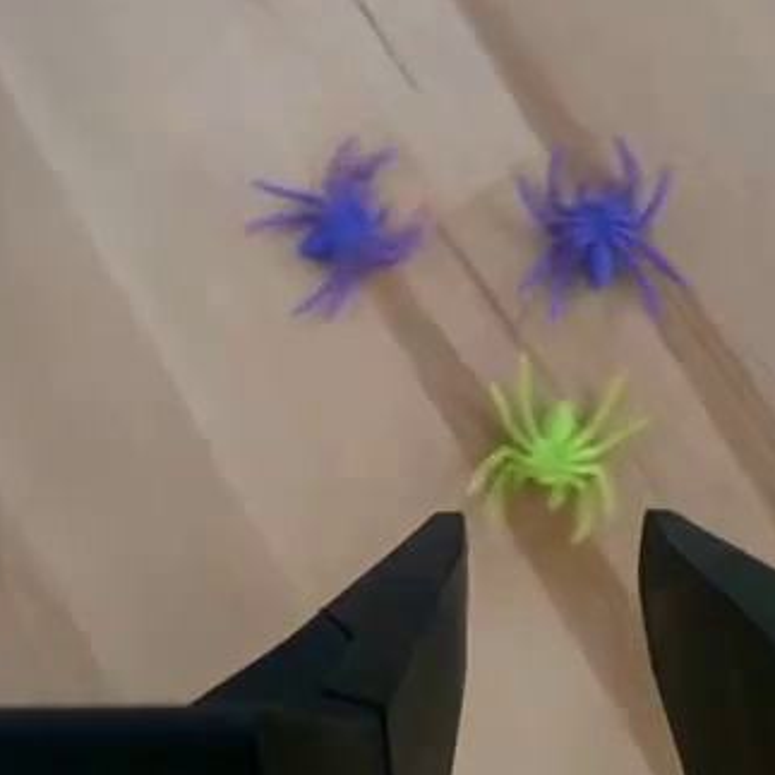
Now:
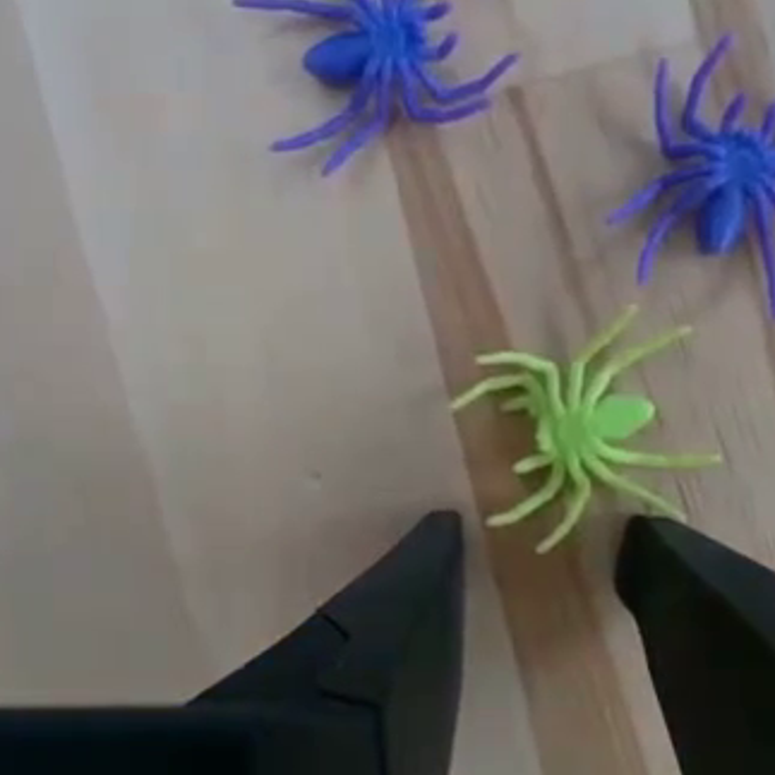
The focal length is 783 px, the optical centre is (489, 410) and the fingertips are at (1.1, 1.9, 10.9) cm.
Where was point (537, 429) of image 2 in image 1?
[527, 453]
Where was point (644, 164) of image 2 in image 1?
[536, 244]
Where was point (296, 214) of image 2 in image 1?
[318, 352]
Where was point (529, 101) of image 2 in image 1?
[448, 228]
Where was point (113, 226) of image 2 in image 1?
[213, 391]
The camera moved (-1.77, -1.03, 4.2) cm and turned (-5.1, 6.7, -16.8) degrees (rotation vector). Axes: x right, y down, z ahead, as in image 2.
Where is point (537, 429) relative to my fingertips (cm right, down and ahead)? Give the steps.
In image 1: (527, 453)
Lens distortion: small
Corrected for the turn = (527, 453) rotated by (5.1, -6.7, 16.8) degrees = (433, 380)
Disparity in x = 433 - 537 = -104 px
Pixels from centre = 433 - 489 = -56 px
Depth = (focal length * move right - pixels from centre * move ahead) / disparity = (783 * (-1.77) - (-56) * 4.2) / (-104) = (-1385.91 - (-235.2)) / (-104) = -1150.71 / (-104) = 11.1 cm
Right of the camera = (x - centre x) * depth / focal length = (537 - 489) * 11.1 / 783 = 0.7 cm
Down from the camera = (y - centre y) * depth / focal length = (429 - 410) * 11.1 / 783 = 0.3 cm
Offset = (right, down, depth) - fingertips = (0.7, 0.3, 11.1) - (1.1, 1.9, 10.9) = (-0.4, -1.6, 0.2) cm
If I closed now, would that point be between the fingertips? maybe
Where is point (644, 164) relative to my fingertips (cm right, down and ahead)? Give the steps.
In image 1: (536, 244)
Lens distortion: small
Corrected for the turn = (536, 244) rotated by (5.1, -6.7, 16.8) degrees = (503, 179)
Disparity in x = 503 - 644 = -141 px
Pixels from centre = 503 - 489 = 14 px
Depth = (focal length * move right - pixels from centre * move ahead) / disparity = (783 * (-1.77) - 14 * 4.2) / (-141) = (-1385.91 - 58.8) / (-141) = -1444.71 / (-141) = 10.2 cm
Right of the camera = (x - centre x) * depth / focal length = (644 - 489) * 10.2 / 783 = 2.0 cm
Down from the camera = (y - centre y) * depth / focal length = (164 - 410) * 10.2 / 783 = -3.2 cm
Offset = (right, down, depth) - fingertips = (2.0, -3.2, 10.2) - (1.1, 1.9, 10.9) = (0.9, -5.1, -0.7) cm
If I closed now, would that point be between the fingertips? no
